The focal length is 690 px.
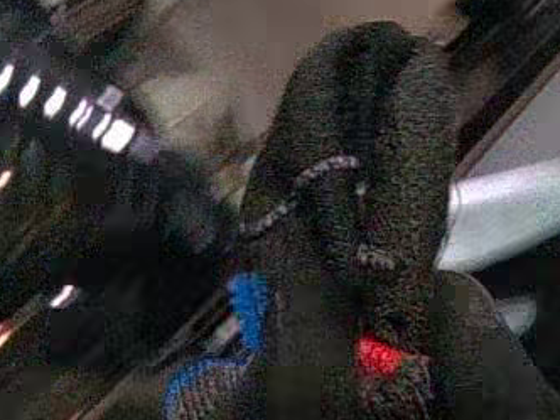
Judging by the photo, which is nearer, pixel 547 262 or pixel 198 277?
pixel 547 262

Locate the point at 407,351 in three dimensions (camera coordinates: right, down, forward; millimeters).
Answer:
(14, 16, 74)

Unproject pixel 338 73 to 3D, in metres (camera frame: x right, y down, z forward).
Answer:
(0.008, -0.019, 0.094)

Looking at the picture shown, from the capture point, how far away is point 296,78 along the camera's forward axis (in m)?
0.096

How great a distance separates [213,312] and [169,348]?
0.030m

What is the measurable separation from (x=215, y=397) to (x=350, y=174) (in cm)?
3.1

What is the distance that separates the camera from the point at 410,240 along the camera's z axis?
79mm

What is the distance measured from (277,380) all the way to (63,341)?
32.1 cm

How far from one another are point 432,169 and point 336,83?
1.8cm

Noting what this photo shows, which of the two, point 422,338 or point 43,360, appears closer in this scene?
point 422,338

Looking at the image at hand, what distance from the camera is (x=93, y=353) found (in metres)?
0.360

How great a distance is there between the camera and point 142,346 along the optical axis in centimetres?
36.6

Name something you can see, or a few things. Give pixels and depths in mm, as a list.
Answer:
- dark garment (371, 382): 72 mm

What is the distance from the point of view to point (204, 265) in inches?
15.39

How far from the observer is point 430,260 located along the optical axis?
79mm

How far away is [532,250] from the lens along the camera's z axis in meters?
0.318

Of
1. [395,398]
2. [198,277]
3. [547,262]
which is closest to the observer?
[395,398]

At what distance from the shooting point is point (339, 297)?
0.075 metres
